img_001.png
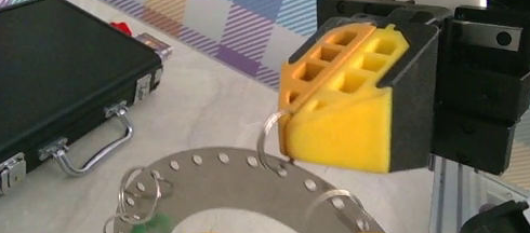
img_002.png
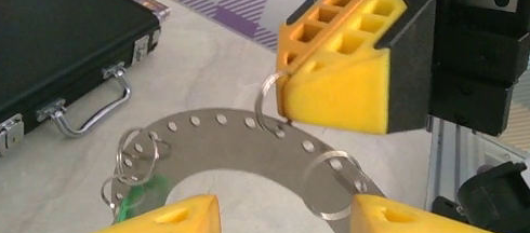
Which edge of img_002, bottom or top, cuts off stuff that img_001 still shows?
top
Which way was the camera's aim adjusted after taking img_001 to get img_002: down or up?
down
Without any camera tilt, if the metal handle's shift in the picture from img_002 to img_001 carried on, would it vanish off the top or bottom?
bottom
